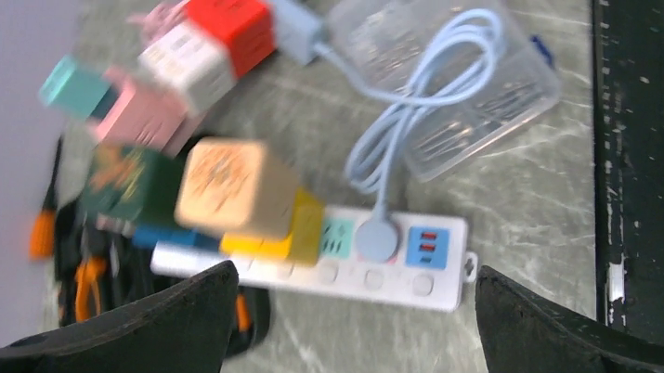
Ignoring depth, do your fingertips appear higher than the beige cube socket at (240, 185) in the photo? No.
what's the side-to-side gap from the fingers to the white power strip Right: 0.043 meters.
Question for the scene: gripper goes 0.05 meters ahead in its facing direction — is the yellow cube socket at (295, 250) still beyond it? Yes.
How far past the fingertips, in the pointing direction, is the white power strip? 0.092 meters.
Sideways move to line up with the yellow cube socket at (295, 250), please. Left: 0.056 meters.
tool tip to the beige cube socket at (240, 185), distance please 0.135 meters.
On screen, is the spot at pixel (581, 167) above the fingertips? Yes.
